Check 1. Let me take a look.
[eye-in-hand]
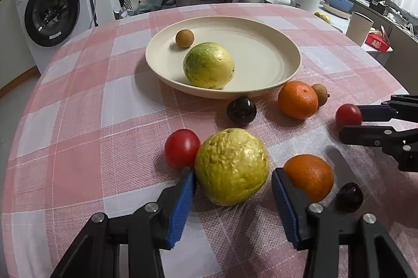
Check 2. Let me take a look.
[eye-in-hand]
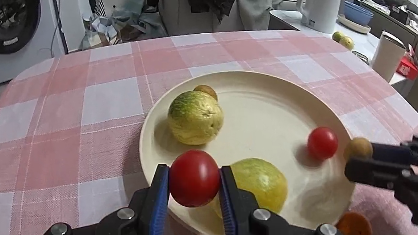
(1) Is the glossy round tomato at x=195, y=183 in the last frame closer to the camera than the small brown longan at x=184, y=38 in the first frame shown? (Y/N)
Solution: Y.
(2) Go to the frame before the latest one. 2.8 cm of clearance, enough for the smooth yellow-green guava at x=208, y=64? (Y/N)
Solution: N.
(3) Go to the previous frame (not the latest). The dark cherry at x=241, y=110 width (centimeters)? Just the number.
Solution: 2.6
